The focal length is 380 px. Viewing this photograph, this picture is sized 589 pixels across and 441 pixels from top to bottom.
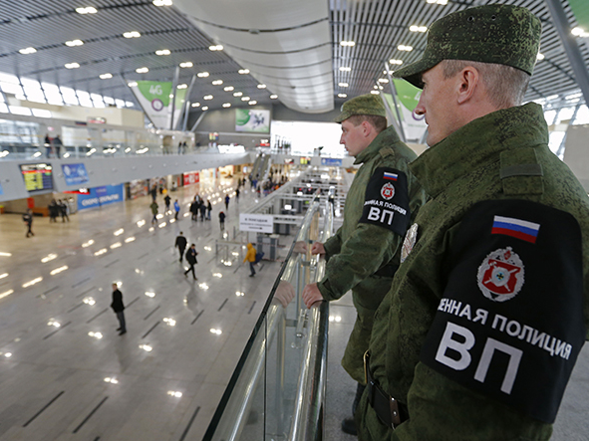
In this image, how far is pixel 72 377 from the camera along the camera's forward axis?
779 cm

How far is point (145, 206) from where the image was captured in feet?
97.5

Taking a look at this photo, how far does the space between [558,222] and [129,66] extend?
38.0 meters

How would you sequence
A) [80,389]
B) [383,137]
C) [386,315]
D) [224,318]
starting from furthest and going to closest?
1. [224,318]
2. [80,389]
3. [383,137]
4. [386,315]

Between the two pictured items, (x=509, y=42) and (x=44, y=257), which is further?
(x=44, y=257)

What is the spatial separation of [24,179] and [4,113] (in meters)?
3.43

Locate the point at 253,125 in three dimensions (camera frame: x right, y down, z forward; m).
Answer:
(-6.19, -14.38, 58.36)

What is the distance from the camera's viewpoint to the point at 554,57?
18.8 m

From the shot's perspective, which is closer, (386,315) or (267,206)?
(386,315)

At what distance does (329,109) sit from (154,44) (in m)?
36.6

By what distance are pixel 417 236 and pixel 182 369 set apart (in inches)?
320

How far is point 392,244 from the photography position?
81.7 inches

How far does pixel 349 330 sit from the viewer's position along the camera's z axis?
410 cm

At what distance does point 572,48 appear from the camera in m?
8.64

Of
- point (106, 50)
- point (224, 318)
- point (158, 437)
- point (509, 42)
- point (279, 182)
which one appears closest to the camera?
point (509, 42)

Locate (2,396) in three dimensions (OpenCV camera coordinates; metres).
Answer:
(-5.41, 3.27, 7.18)

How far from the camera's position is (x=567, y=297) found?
759 millimetres

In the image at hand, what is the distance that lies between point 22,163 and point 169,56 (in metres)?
20.0

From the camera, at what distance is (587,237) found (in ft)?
2.67

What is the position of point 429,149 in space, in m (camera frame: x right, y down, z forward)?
(0.41, -0.22, 1.17)

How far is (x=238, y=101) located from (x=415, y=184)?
61337 millimetres

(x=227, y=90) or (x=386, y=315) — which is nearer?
(x=386, y=315)

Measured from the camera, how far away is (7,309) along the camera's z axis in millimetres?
10855
